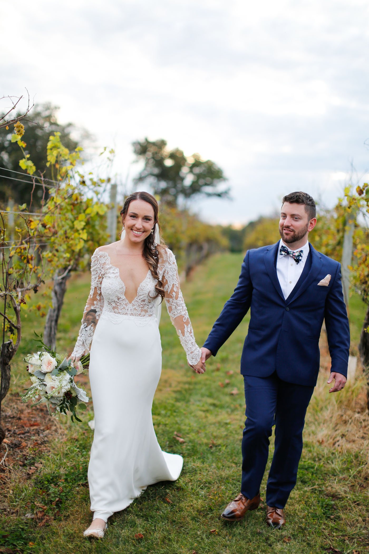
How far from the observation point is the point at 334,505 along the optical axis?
355 centimetres

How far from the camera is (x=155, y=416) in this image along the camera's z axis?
5109 mm

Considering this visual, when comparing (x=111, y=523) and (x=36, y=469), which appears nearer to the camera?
(x=111, y=523)

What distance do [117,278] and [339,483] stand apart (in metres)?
2.60

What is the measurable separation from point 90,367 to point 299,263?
1.69 m

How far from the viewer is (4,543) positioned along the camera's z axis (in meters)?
2.81

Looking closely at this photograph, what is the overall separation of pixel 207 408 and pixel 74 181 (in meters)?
3.26

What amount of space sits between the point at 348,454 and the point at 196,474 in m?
1.49

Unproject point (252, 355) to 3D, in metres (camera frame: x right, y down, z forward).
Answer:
(0.49, 0.56, 3.17)

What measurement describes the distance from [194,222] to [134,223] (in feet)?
67.8

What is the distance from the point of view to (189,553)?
289cm

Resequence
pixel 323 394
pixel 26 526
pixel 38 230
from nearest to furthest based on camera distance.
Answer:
pixel 26 526, pixel 38 230, pixel 323 394

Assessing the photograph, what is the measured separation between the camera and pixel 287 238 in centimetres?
315

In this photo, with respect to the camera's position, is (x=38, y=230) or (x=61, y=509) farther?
(x=38, y=230)

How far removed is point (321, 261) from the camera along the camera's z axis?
3.16 m

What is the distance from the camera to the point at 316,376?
123 inches

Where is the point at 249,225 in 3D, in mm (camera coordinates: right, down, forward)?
(10633, -8356, 71750)

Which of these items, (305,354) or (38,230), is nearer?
(305,354)

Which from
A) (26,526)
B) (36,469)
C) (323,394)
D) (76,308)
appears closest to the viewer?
(26,526)

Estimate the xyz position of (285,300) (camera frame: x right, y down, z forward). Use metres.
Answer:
(0.71, 0.16, 3.10)

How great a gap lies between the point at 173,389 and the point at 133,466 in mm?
2970

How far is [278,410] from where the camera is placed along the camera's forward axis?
10.5 feet

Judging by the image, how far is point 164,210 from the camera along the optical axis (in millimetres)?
12562
